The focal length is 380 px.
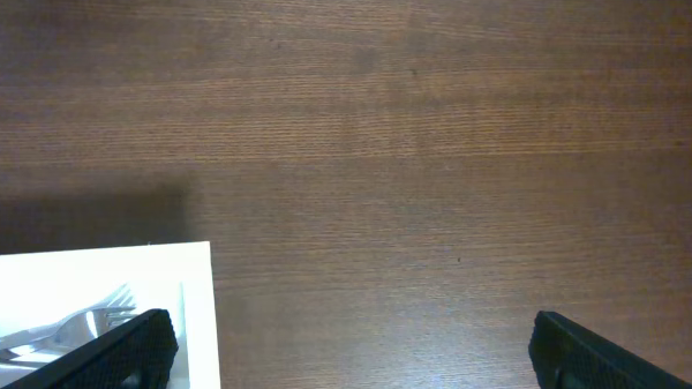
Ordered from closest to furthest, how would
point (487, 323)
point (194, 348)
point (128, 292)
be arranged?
point (194, 348)
point (128, 292)
point (487, 323)

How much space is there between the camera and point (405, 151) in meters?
0.305

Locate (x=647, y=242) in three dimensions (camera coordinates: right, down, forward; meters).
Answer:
(0.262, 0.042, 0.320)

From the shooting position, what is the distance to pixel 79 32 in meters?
0.287

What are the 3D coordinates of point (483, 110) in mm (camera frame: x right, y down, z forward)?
(116, -71, 313)

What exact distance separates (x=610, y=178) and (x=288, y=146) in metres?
0.277

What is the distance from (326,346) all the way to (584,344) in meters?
0.242

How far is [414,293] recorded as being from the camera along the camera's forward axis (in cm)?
29.9

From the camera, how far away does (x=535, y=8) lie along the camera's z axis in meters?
0.323

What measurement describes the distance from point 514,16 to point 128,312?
1.288 ft

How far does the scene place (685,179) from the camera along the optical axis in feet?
1.071

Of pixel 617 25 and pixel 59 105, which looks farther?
pixel 617 25

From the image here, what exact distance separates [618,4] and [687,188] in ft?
0.578

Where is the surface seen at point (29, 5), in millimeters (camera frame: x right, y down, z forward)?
(-243, -145, 285)

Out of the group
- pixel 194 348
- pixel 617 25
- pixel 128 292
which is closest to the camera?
pixel 194 348

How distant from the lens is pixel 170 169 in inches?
11.33

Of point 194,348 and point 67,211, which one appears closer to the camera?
point 194,348

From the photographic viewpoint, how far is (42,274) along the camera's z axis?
0.756 ft

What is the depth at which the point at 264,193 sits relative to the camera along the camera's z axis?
293 mm

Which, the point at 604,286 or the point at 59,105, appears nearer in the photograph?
the point at 59,105

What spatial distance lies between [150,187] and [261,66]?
0.128 metres

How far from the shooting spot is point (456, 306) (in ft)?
0.990

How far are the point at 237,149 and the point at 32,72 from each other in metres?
0.164
